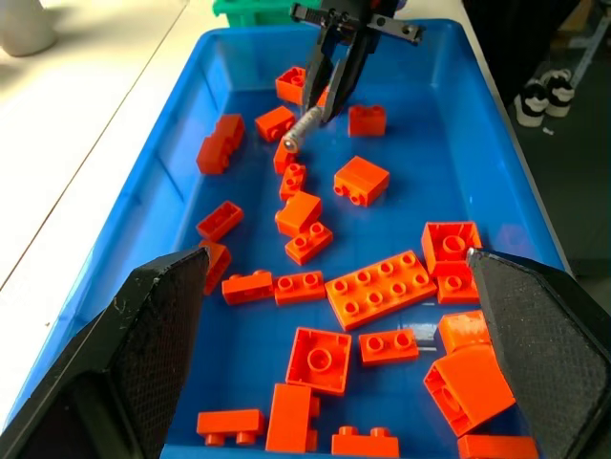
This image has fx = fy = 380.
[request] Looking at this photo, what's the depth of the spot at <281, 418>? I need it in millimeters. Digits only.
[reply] 175
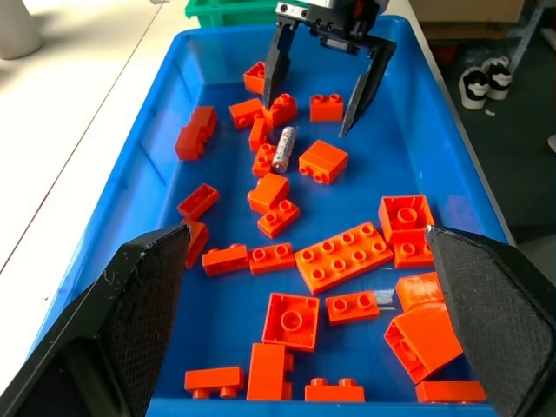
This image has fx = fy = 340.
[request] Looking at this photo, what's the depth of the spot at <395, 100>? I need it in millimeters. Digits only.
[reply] 313
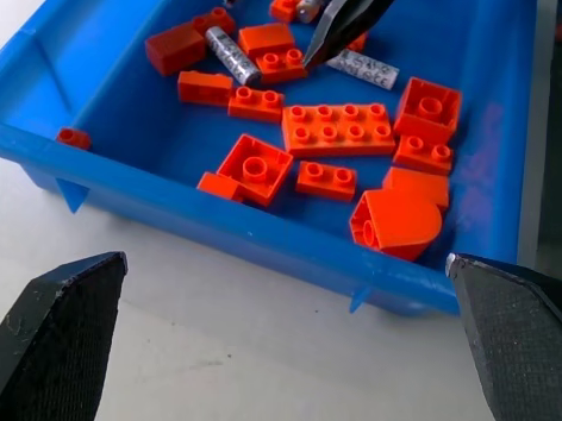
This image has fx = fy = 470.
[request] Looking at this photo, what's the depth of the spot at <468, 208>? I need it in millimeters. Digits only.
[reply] 219
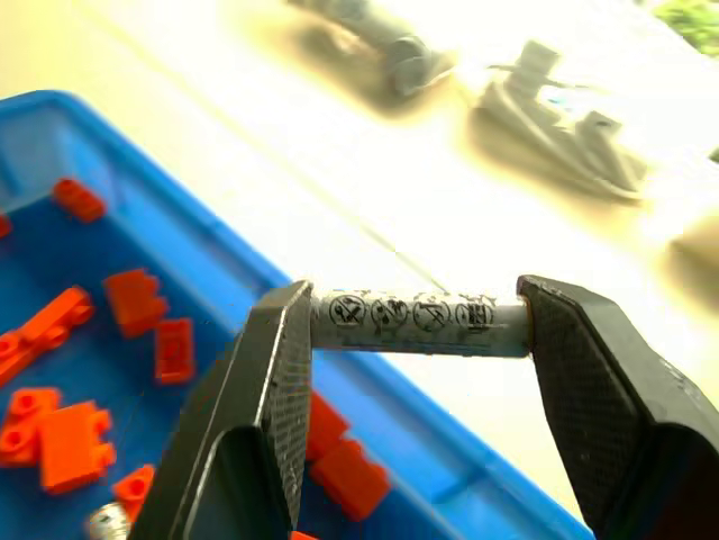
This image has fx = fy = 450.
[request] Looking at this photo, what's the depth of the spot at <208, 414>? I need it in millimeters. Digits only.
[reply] 61
